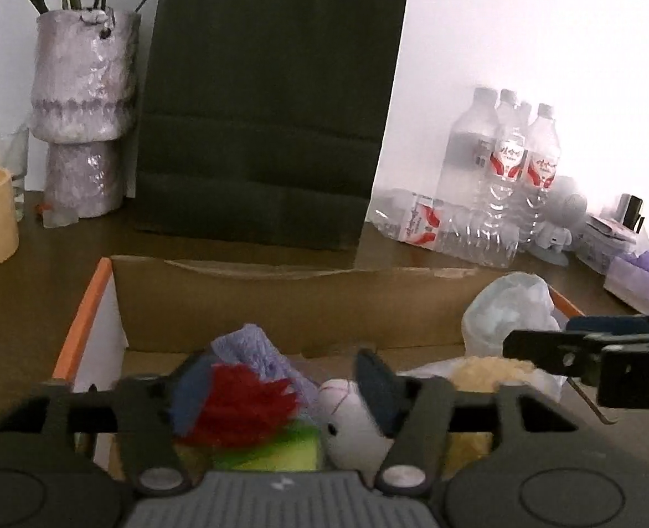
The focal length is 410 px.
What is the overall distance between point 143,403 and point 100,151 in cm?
42.2

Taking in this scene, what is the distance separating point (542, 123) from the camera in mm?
523

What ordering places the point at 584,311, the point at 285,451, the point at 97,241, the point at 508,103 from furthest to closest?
the point at 508,103 > the point at 584,311 > the point at 97,241 > the point at 285,451

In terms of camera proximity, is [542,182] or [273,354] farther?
[542,182]

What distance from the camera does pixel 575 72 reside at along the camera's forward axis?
52.4 centimetres

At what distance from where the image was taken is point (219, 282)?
0.254m

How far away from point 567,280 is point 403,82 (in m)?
0.366

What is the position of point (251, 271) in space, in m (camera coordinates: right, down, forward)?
(-0.046, 0.005, 0.258)

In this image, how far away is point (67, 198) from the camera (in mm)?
409

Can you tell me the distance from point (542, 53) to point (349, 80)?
0.356m

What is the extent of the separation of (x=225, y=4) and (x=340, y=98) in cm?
15.5

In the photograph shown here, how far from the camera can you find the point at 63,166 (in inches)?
15.52

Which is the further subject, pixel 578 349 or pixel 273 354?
pixel 273 354

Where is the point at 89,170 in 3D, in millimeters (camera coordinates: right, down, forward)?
(-267, -107, 409)

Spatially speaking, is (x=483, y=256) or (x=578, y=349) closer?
(x=578, y=349)

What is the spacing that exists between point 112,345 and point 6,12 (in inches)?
21.09

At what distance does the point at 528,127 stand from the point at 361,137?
29.3 centimetres

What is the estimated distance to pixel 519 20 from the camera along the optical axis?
0.480 meters

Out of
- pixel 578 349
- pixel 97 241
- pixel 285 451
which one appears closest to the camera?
pixel 578 349

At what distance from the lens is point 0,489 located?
4.2 centimetres

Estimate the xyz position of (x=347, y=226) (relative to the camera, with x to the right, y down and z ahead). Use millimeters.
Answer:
(26, -42, 465)

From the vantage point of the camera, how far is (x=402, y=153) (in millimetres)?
560

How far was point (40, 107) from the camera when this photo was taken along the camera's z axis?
1.148 feet
